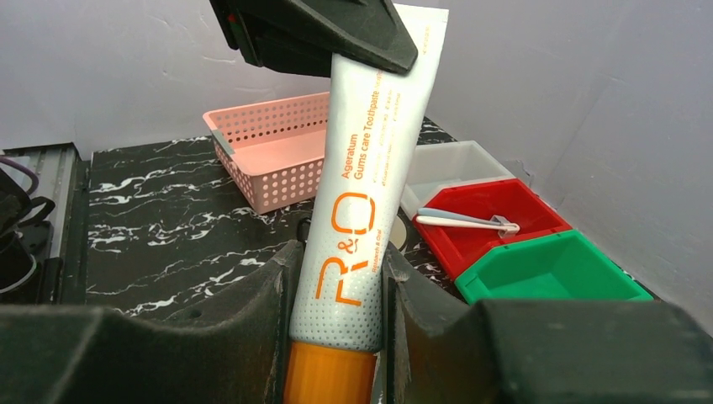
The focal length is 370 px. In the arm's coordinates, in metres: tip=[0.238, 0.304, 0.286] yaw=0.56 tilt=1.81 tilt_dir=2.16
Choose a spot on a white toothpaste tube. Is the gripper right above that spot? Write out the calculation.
White toothpaste tube: pixel (377, 98)
Where the gripper would land: (338, 248)
Offset right in the image ≈ 0.010 m
Offset up in the image ≈ 0.025 m
Image right, in the arm's axes = (cos(yaw), sin(yaw)) = (cos(0.56), sin(0.56)) = (0.847, 0.531)
Image up, in the arm's axes = (-sin(yaw), cos(yaw)) = (-0.531, 0.847)
Move = offset right * image right + offset up * image up = 0.010 * (0.847, 0.531) + 0.025 * (-0.531, 0.847) = (-0.005, 0.026) m
Target = tip + move = (0.238, 0.304) + (-0.005, 0.026) = (0.233, 0.330) m
Distance to move = sqrt((-0.005)^2 + 0.026^2) = 0.026 m
Lined up (within 0.02 m)? 0.026 >= 0.02, so no
